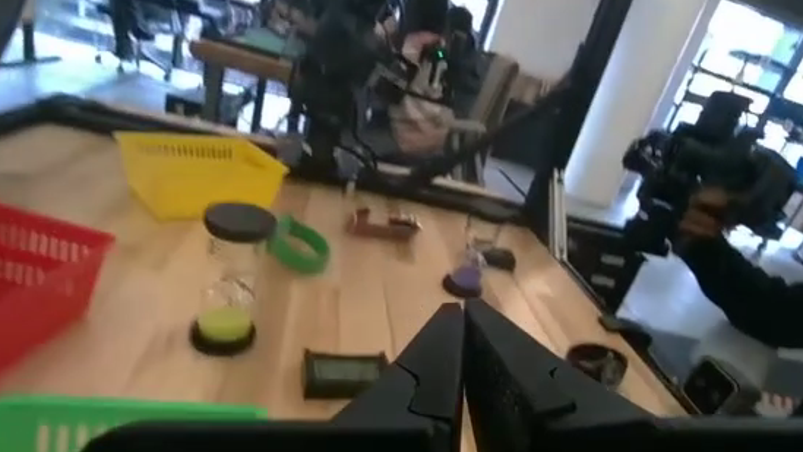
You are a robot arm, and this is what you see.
Query: If the camera turned toward the green basket at (21,438) and badly overshot, from which edge of the view would the green basket at (21,438) leave, left or right?
Result: right
Query: Someone who gets it wrong says the black round cap at (239,223) is on which side of the gripper in the camera view, right or left?
Result: right
